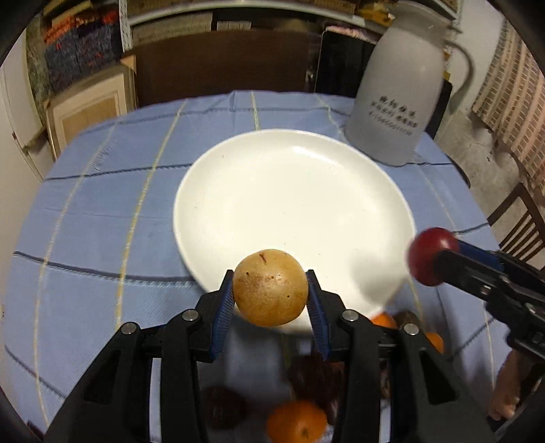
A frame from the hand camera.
The tall white jug at (399, 85) sits 21 centimetres from the camera.
Ranking the red fruit at (431, 259) and the white plate at (293, 191) by depth, the farther comes out as the white plate.
In terms of distance to the camera, between the round tan-yellow fruit at (271, 288) and the blue checked tablecloth at (102, 222) the larger belongs to the blue checked tablecloth.
